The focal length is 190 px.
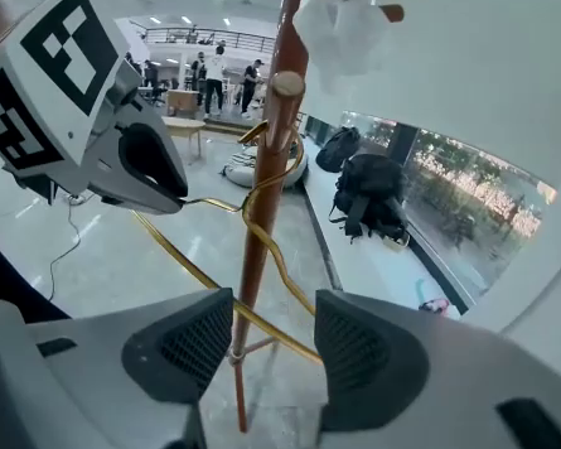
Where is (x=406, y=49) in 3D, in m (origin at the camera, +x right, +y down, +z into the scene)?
(0.749, -0.970, 0.702)

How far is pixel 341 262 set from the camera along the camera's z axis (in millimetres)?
1012

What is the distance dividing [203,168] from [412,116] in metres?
1.998

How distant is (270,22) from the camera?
138.14 inches

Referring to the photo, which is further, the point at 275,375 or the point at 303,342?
the point at 303,342

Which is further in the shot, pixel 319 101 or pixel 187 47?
pixel 187 47

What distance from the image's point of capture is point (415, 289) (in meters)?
0.640

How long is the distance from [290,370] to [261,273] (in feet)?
2.213

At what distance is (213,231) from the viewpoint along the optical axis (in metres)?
1.236

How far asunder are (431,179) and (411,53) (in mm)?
716

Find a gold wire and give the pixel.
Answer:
[274,329]

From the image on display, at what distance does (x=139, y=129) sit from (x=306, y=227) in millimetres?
1449

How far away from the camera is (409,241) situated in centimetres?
86.5

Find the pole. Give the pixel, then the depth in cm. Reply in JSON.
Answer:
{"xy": [272, 169], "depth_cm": 17.7}

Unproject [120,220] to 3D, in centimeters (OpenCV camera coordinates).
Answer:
(-108.7, 0.1, 105.9)

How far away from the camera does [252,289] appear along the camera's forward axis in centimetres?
29.7

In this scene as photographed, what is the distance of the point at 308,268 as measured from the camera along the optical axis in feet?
3.894

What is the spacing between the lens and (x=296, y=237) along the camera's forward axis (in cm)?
141.0
